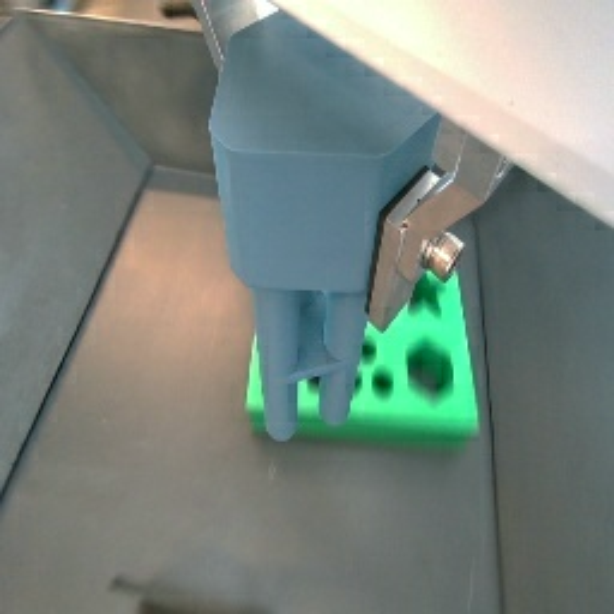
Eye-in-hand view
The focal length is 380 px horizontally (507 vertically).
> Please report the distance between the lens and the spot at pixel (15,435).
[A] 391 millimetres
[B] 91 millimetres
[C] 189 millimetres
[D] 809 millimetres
A
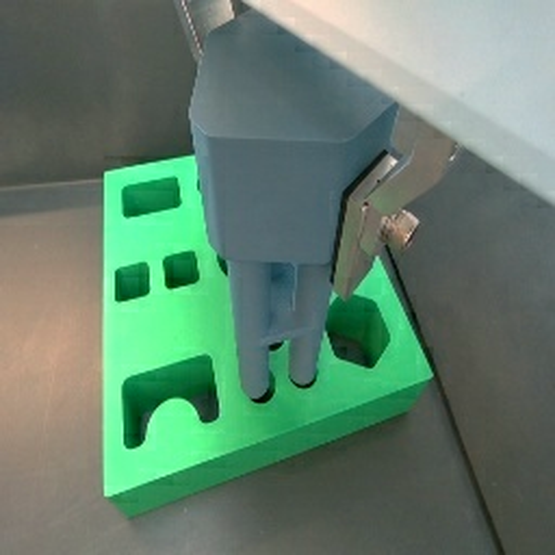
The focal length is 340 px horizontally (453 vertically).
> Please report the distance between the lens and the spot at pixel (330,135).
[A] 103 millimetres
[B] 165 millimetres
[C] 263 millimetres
A
